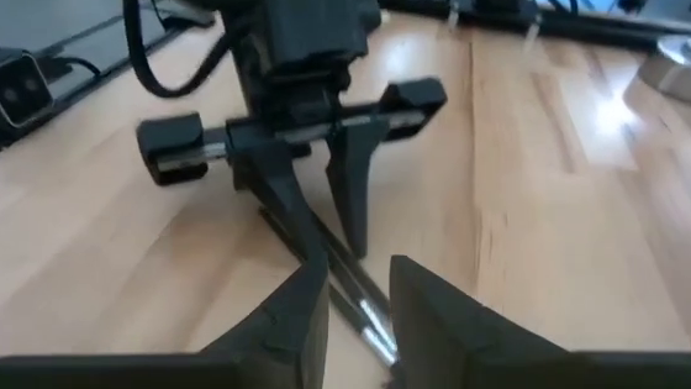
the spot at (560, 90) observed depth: 0.439m
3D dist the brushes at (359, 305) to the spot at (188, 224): 0.115m
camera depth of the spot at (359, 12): 0.206m
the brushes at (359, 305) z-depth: 0.210m
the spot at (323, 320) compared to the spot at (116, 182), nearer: the spot at (323, 320)
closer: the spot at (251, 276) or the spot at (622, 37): the spot at (251, 276)
